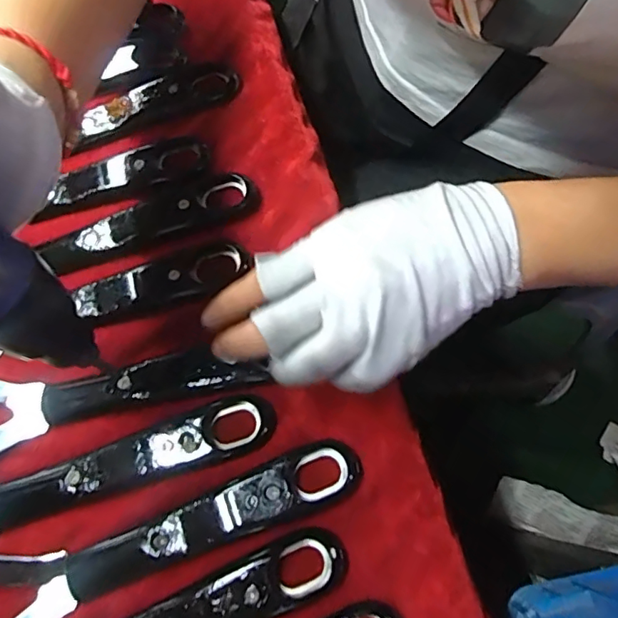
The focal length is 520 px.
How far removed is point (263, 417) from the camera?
10.94 inches

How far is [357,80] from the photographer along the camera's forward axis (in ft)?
1.354

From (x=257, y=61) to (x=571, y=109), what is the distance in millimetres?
210

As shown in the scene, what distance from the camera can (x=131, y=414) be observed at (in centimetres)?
28.1

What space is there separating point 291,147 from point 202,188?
66 millimetres

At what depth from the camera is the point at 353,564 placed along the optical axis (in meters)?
0.254

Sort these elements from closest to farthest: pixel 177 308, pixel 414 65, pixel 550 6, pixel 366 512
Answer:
pixel 550 6
pixel 366 512
pixel 177 308
pixel 414 65

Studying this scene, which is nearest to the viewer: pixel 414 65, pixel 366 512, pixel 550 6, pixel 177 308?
pixel 550 6

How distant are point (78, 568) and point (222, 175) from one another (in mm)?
233

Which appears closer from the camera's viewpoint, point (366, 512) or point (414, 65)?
point (366, 512)

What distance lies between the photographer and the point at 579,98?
0.318 m

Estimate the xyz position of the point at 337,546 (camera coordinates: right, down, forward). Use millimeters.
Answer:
(14, 117, 256)

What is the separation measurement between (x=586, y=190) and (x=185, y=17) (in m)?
0.297

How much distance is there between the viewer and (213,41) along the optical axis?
36.8cm

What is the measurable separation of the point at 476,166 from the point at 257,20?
19.2 cm

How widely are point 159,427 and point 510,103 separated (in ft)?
0.963

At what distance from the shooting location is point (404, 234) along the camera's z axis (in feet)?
0.760

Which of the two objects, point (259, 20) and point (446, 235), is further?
point (259, 20)

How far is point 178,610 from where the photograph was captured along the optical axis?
245mm

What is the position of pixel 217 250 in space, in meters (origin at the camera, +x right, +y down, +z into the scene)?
(-0.055, -0.035, 0.314)

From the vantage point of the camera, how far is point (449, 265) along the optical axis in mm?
230

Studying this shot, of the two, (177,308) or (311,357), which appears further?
(177,308)

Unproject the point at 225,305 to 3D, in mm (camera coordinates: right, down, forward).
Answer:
(-41, -2, 256)
